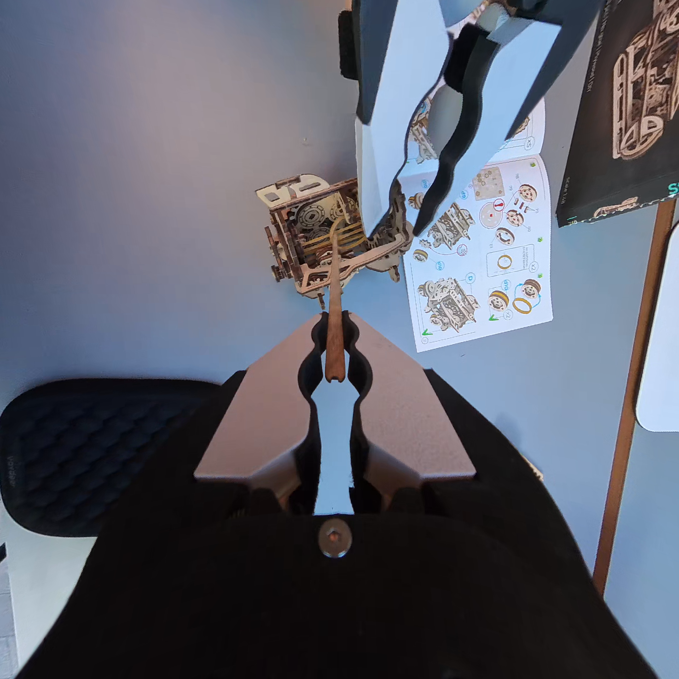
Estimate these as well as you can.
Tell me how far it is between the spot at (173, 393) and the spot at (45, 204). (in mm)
Around 165 mm, point to point.

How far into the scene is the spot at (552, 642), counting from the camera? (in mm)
I'd say 39 mm.

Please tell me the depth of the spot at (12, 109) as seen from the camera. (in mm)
The camera is 199 mm from the spot at (12, 109).

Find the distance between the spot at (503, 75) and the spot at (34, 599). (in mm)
~487 mm

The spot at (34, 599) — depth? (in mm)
About 244 mm from the camera.

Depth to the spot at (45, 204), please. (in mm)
Close to 209 mm.

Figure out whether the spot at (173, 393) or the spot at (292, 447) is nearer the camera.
Closer: the spot at (292, 447)

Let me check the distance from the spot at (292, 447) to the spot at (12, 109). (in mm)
Straight line: 314 mm.

